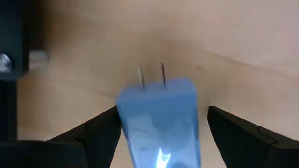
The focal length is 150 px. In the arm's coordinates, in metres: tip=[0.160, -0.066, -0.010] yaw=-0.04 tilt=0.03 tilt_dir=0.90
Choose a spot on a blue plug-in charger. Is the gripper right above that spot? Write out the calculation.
Blue plug-in charger: at (158, 122)
Where the gripper would land: (164, 112)
Error right in the picture ≈ -0.006 m
Error up in the picture ≈ 0.006 m (measured parallel to the ground, though from here the point appears below the landing spot)
Picture right, in the arm's axes = (cos(yaw), sin(yaw)) = (cos(-0.04), sin(-0.04)) = (0.999, -0.040)
Picture up, in the arm's axes = (-sin(yaw), cos(yaw)) = (0.040, 0.999)
Move = error right × picture right + error up × picture up = -0.006 × (0.999, -0.040) + 0.006 × (0.040, 0.999) = (-0.006, 0.006) m
Goal = tip + move = (0.160, -0.066) + (-0.006, 0.006) = (0.154, -0.060) m
Distance to move = √((-0.006)² + 0.006²) = 0.008 m
Lined up (within 0.02 m)? 0.008 < 0.02, so yes
